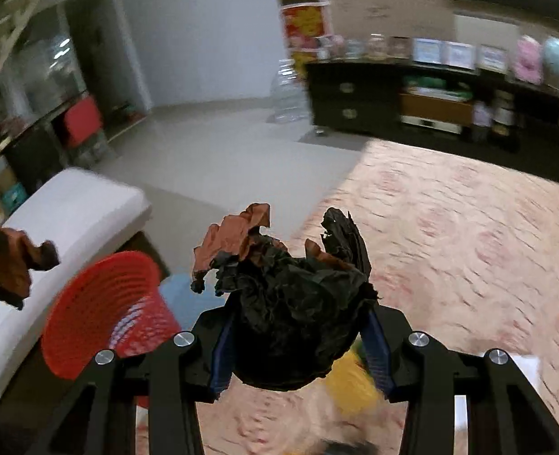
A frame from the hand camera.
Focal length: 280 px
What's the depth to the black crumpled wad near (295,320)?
About 0.095 metres.
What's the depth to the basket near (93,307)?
About 0.363 metres.
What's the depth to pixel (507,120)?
About 0.934 metres.
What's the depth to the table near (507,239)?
About 0.298 metres.
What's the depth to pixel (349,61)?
About 1.148 metres.
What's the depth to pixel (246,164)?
About 1.491 metres.
